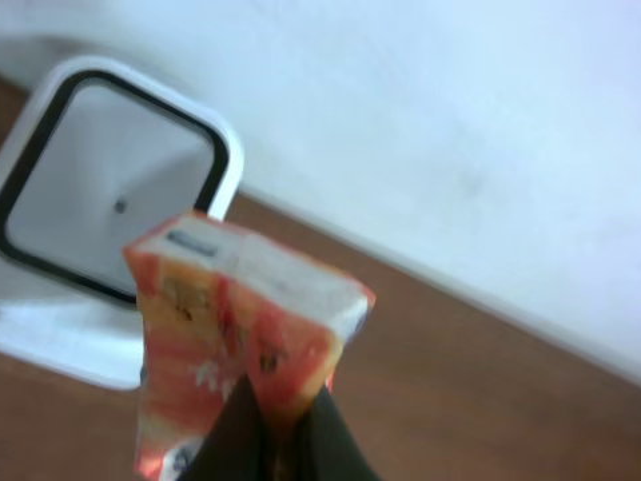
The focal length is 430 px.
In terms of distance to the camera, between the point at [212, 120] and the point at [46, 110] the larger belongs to the point at [212, 120].
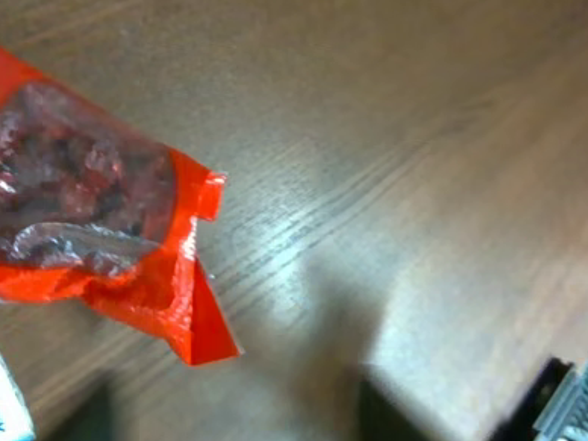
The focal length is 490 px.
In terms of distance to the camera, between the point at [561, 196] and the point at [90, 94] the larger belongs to the point at [561, 196].
